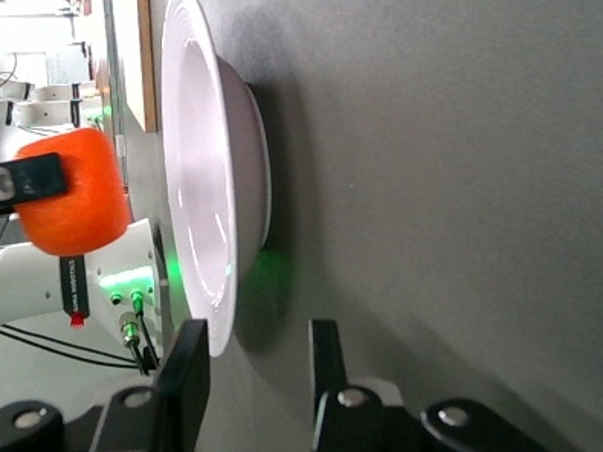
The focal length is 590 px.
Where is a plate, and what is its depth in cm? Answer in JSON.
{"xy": [202, 196], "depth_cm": 41.4}
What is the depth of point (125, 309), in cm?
87.0
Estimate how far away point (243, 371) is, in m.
0.41
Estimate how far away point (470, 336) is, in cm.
15.7
